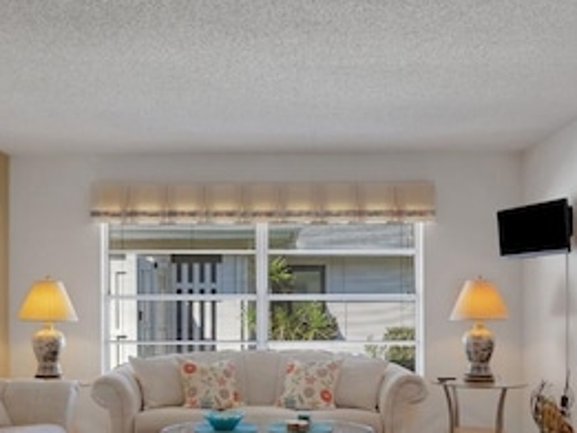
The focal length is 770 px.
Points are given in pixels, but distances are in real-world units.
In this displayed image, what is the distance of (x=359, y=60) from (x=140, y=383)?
2.92 m

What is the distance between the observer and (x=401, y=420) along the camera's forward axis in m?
5.31

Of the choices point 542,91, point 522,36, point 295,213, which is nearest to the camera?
point 522,36

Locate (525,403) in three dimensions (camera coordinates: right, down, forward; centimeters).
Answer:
(198, 158, 638)

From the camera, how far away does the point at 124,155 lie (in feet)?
21.7

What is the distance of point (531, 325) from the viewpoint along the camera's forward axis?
634 cm

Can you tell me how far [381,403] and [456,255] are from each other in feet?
5.74

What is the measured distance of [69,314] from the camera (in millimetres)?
5930

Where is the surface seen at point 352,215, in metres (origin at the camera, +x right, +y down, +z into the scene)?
(0.54, 0.01, 6.54)

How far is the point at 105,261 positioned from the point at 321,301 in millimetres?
1919

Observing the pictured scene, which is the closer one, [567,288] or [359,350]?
[567,288]

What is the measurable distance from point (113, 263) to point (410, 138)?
2.73 meters

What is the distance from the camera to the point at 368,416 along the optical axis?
539cm

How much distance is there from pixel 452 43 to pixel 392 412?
2.60 meters

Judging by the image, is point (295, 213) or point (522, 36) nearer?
point (522, 36)

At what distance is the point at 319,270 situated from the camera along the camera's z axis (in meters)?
6.73

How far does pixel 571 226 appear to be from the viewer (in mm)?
5452

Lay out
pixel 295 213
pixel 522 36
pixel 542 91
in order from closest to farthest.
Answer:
pixel 522 36
pixel 542 91
pixel 295 213

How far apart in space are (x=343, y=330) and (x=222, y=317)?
1.07m

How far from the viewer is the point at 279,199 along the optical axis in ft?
21.5

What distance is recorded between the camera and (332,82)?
461 centimetres

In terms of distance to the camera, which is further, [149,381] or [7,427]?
[149,381]

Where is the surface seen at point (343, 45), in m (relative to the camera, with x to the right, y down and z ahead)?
(0.27, -0.84, 3.97)
